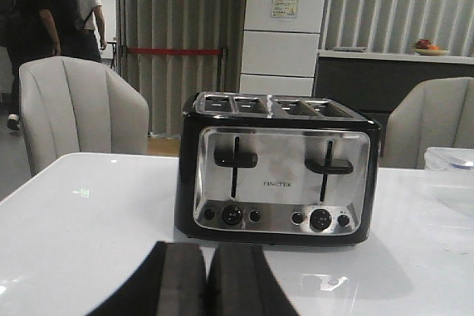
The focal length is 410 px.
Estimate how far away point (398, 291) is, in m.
0.470
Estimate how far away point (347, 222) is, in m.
0.527
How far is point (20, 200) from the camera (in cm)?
65.6
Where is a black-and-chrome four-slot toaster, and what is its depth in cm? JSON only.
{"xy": [277, 169], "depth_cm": 51.3}
